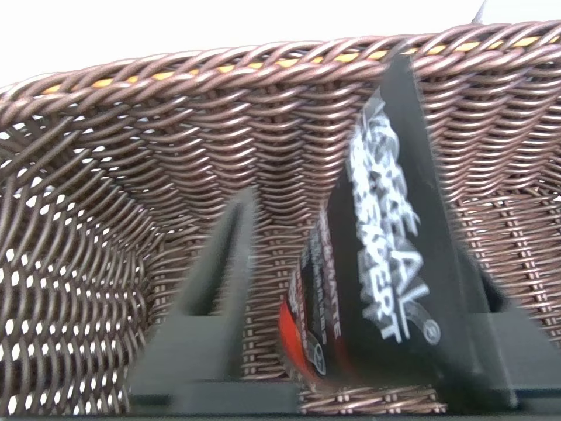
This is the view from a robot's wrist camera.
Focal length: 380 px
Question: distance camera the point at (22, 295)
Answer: 12.9 cm.

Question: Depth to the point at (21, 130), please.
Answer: 12.9 cm.

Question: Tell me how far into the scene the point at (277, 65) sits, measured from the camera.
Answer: 12.6 cm.

